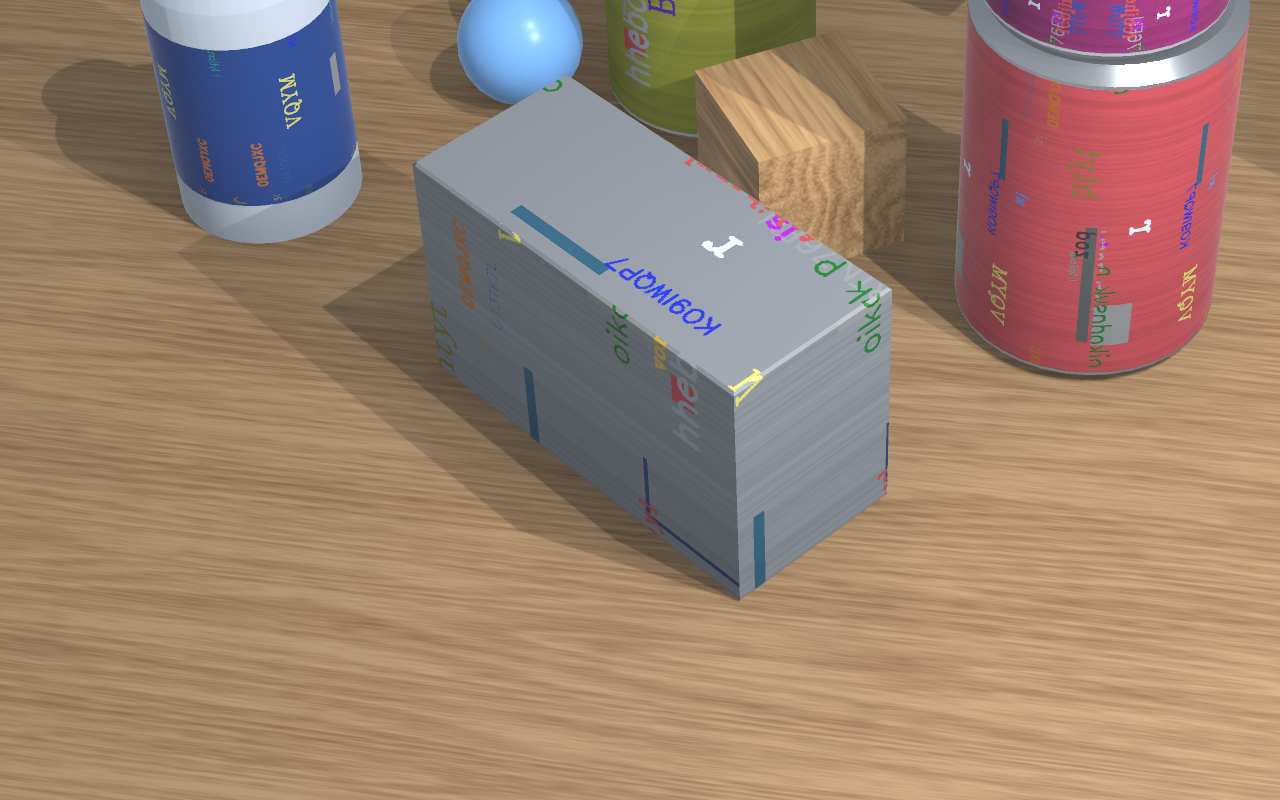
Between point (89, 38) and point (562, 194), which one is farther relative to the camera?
point (89, 38)

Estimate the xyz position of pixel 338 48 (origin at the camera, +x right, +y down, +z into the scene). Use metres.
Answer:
(-0.089, -0.104, 0.813)

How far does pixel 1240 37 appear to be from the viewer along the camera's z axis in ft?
2.340

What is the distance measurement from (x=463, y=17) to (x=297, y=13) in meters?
0.088

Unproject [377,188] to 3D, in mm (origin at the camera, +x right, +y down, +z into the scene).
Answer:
(-82, -66, 852)

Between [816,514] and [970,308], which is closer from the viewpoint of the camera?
[816,514]

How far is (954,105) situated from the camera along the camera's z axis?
0.868 m

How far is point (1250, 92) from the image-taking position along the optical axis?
86.6 cm

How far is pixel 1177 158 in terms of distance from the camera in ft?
2.368

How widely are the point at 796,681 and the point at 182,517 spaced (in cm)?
17.8

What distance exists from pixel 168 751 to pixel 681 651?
0.133 m

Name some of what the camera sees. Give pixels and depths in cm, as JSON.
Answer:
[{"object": "can", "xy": [1093, 194], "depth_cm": 72.6}, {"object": "box", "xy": [658, 331], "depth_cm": 68.7}]

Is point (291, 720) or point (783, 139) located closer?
point (291, 720)

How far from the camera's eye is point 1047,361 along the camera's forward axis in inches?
30.40

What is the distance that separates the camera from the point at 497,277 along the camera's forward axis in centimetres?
73.5

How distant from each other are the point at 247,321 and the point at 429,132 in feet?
0.325

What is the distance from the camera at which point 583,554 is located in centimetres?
73.7

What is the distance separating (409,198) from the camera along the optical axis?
2.780 feet
